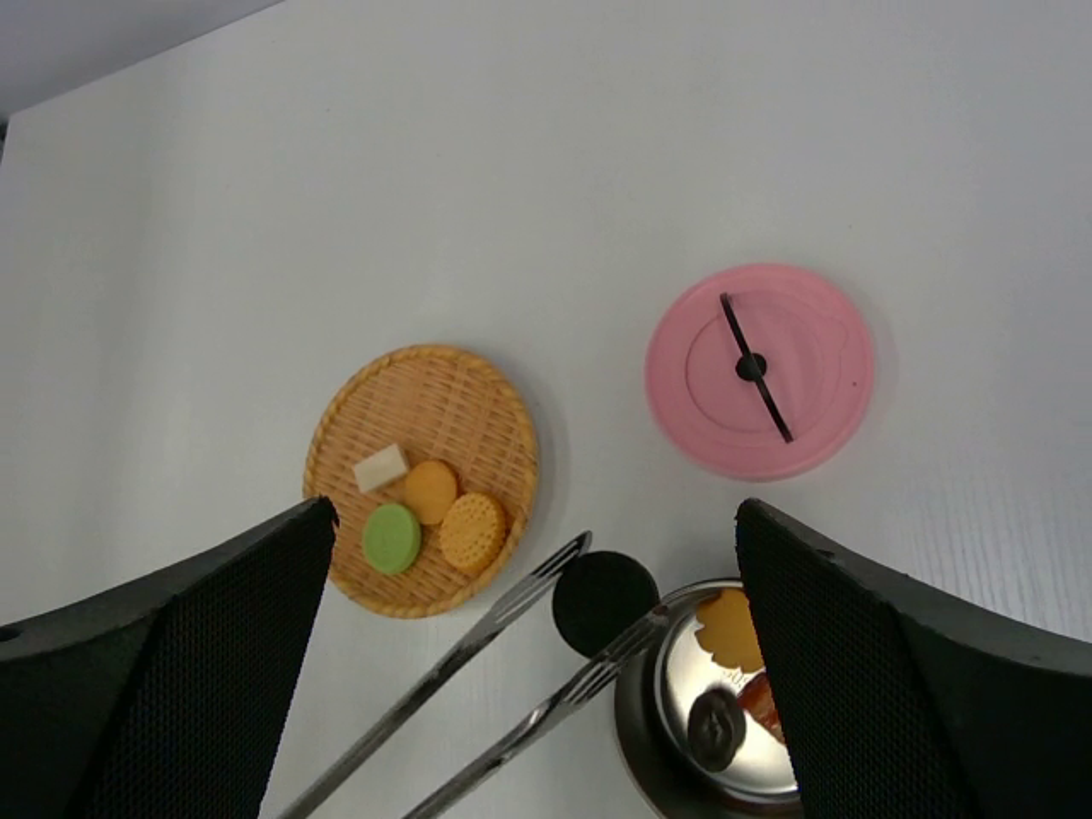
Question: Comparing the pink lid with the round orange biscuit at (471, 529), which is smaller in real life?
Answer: The round orange biscuit

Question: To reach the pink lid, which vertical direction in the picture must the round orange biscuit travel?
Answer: Up

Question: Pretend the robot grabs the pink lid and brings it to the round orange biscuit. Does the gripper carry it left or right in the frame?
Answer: Left

